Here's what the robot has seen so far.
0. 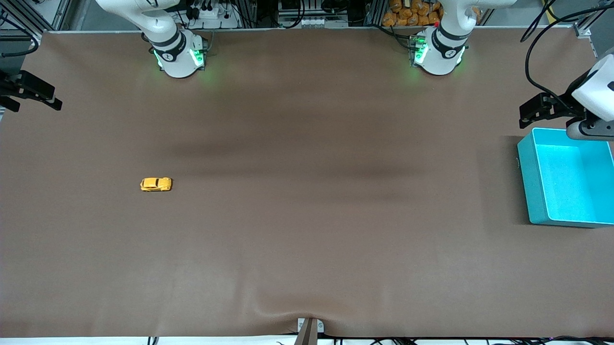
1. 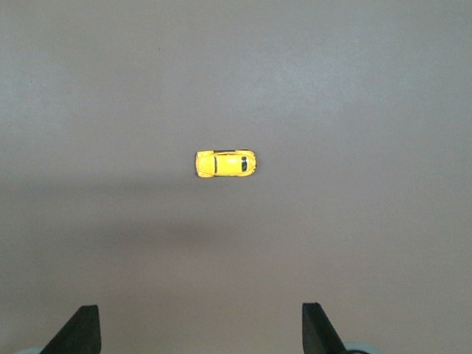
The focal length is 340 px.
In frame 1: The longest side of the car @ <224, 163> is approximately 0.105 m.
